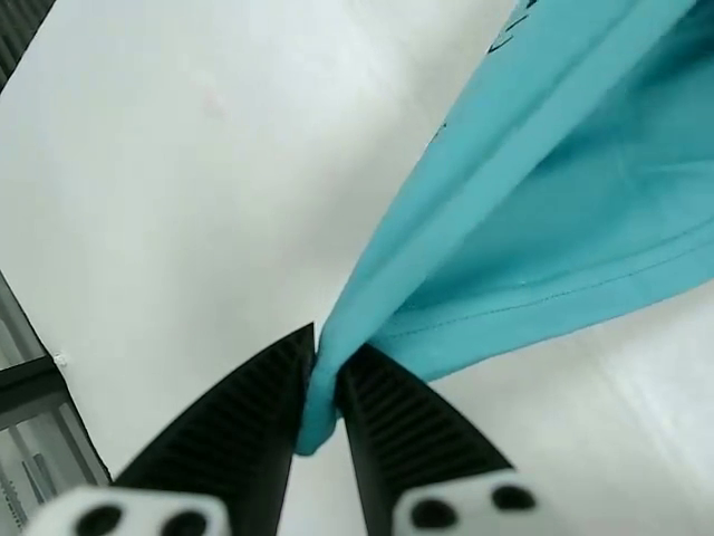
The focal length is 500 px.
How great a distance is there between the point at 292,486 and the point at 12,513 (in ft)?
0.900

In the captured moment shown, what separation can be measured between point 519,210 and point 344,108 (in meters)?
0.129

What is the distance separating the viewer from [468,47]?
260mm

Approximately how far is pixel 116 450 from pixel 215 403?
0.417 meters

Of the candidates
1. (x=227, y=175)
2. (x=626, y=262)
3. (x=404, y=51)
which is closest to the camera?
(x=626, y=262)

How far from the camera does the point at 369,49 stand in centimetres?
28.2

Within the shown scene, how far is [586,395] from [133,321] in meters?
0.334

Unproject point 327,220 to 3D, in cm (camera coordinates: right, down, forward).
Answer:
(-1.8, -2.9, 31.1)

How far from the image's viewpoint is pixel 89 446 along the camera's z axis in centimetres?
46.9

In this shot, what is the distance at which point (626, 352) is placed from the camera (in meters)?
0.250

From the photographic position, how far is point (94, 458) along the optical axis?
0.467 m

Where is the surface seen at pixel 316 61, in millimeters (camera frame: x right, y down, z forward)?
(-24, -121, 298)

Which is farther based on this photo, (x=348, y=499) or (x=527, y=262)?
(x=348, y=499)

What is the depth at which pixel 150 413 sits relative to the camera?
42.1 centimetres

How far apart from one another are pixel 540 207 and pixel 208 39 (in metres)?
0.242

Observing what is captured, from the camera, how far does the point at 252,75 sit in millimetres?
318

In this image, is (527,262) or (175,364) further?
(175,364)

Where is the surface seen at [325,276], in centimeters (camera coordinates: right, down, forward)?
(-2.0, 0.5, 31.8)

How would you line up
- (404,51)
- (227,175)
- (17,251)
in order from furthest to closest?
(17,251), (227,175), (404,51)

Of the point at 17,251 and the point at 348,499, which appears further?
the point at 17,251

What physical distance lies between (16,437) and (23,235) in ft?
0.683

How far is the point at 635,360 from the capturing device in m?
0.249

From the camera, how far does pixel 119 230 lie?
1.298ft
